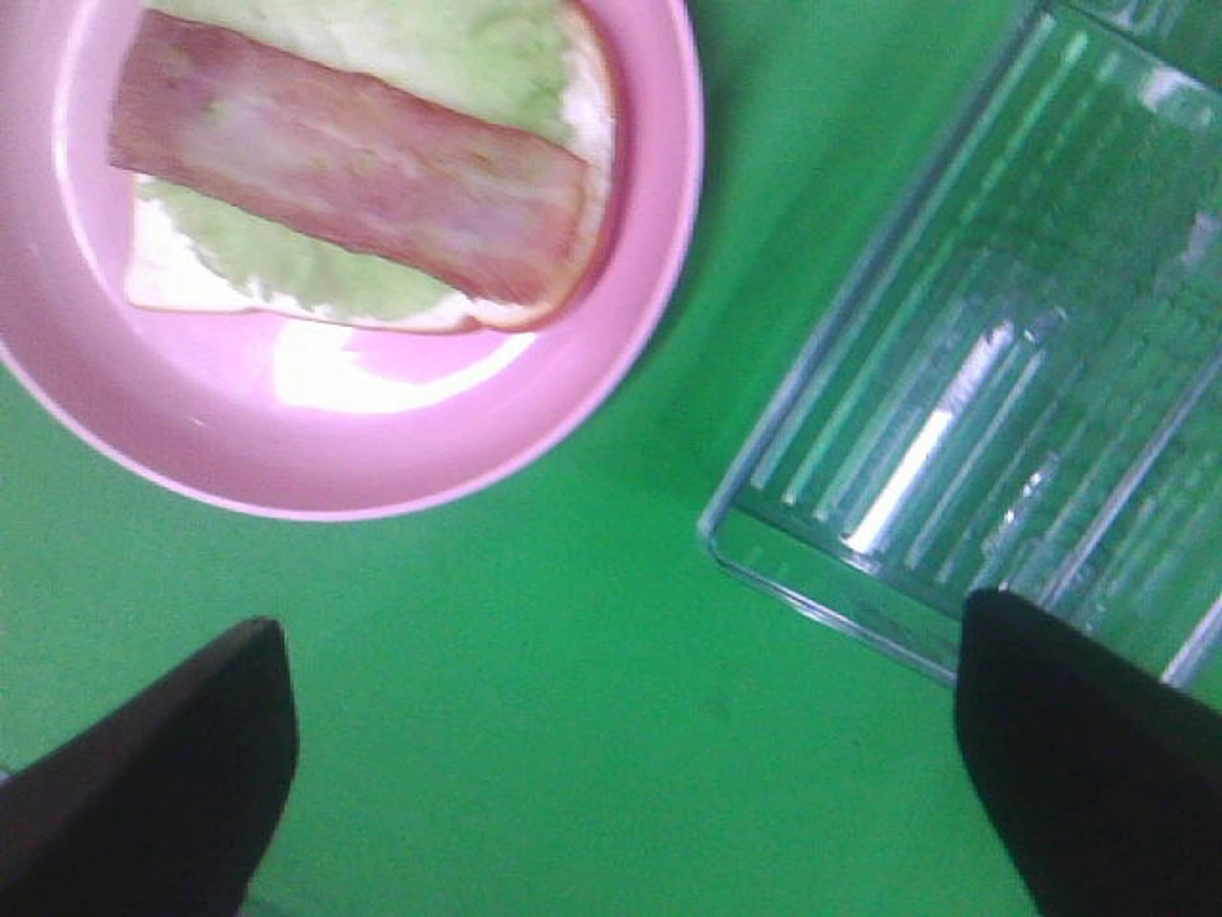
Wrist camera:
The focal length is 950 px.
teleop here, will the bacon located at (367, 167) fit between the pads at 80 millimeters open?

yep

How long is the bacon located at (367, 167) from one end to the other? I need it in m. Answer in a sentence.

The longest side of the bacon located at (367, 167) is approximately 0.127 meters.

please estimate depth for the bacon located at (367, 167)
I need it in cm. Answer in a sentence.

Looking through the camera, the bacon located at (367, 167) is about 25.4 centimeters away.

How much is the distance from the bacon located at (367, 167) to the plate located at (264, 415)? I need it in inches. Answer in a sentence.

Measured in 3D, the distance from the bacon located at (367, 167) to the plate located at (264, 415) is 3.3 inches.

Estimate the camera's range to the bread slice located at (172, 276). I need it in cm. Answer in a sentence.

The z-distance from the camera to the bread slice located at (172, 276) is 26.6 centimeters.

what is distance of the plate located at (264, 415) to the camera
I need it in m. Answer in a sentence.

In camera coordinates, the plate located at (264, 415) has a depth of 0.288 meters.

